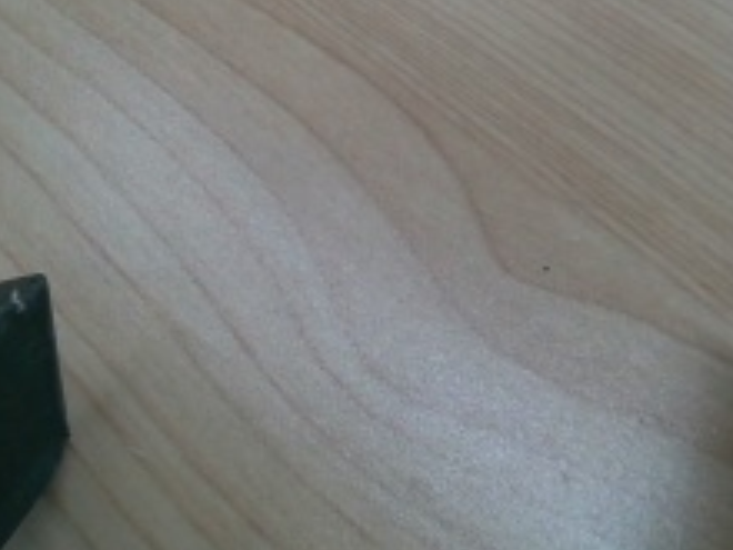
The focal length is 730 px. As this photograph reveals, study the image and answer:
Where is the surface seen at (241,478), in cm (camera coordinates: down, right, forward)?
(2.6, -1.6, 9.5)

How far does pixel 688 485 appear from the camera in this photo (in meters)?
0.095

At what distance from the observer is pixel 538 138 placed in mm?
118

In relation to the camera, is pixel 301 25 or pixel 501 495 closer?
pixel 501 495

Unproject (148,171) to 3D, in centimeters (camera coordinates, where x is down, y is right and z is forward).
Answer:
(-1.6, -3.5, 11.4)

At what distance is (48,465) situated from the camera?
0.090 metres

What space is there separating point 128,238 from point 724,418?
89 mm

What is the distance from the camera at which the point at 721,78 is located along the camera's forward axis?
124 mm

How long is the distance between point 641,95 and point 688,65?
11 millimetres

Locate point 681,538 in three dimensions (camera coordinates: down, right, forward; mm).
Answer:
(33, 40, 92)

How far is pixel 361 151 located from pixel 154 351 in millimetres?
45

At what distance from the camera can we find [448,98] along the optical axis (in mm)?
121

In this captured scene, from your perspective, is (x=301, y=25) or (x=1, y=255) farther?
(x=301, y=25)

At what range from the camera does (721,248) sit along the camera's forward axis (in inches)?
4.32

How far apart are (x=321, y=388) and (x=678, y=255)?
0.186 ft

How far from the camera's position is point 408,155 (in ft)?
0.381

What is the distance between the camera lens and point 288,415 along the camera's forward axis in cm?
9.8

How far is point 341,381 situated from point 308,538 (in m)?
0.021

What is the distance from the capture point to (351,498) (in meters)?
0.094

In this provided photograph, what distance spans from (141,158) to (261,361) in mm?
40
